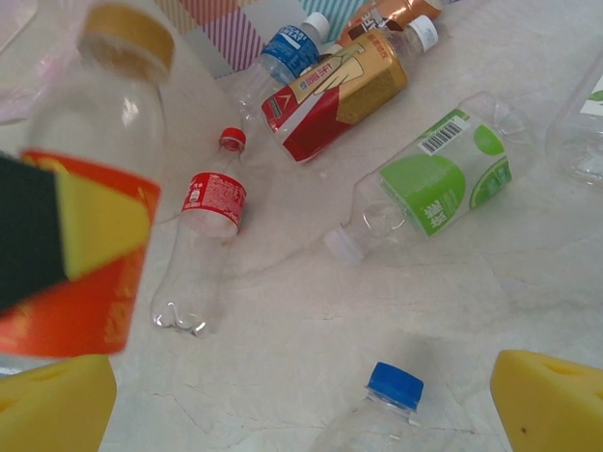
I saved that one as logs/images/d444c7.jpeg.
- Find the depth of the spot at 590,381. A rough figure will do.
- 3 inches
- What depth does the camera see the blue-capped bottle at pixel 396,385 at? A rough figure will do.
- 8 inches
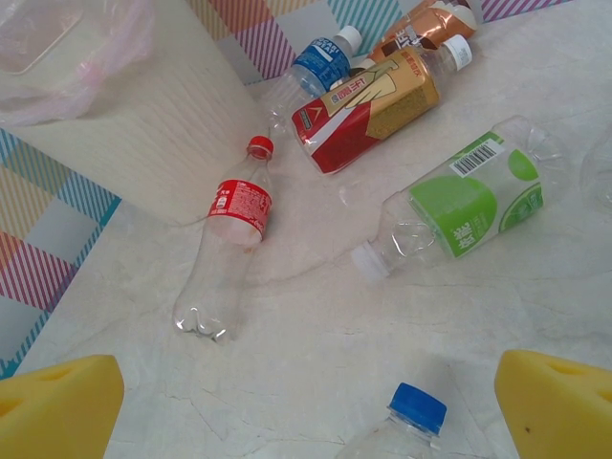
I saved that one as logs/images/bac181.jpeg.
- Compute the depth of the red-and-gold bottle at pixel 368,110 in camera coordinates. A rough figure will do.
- 14 inches
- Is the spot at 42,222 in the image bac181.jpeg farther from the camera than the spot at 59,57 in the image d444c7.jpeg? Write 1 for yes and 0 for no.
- 1
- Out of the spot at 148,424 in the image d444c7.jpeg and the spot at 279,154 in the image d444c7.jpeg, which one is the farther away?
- the spot at 279,154 in the image d444c7.jpeg
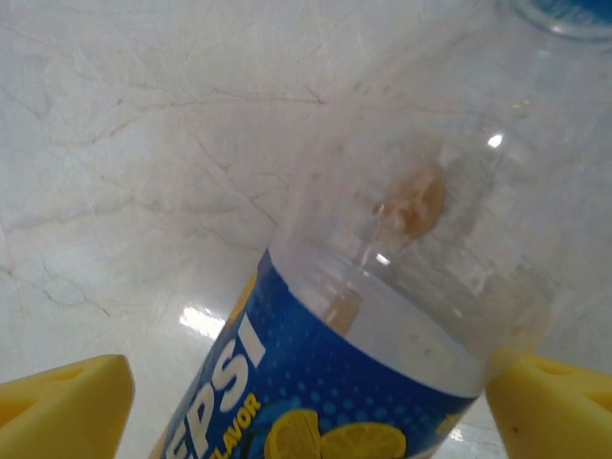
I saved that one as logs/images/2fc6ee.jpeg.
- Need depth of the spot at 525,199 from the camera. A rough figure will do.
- 4 inches
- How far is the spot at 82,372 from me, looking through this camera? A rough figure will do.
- 3 inches
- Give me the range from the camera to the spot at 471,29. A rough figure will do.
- 4 inches
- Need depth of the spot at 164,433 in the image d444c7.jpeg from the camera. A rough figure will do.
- 13 inches
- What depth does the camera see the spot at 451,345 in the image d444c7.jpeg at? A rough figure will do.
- 10 inches
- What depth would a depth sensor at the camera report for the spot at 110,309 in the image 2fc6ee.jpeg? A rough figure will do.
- 6 inches
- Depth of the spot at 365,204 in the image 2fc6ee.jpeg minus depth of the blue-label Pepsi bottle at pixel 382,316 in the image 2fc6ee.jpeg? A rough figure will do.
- 2 inches
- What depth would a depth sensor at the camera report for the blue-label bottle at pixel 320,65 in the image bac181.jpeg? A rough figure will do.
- 18 inches
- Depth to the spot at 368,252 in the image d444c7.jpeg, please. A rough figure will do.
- 13 inches
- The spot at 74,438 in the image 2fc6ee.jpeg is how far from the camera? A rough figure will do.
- 3 inches
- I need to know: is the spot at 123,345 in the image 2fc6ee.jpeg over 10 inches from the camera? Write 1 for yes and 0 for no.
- 0
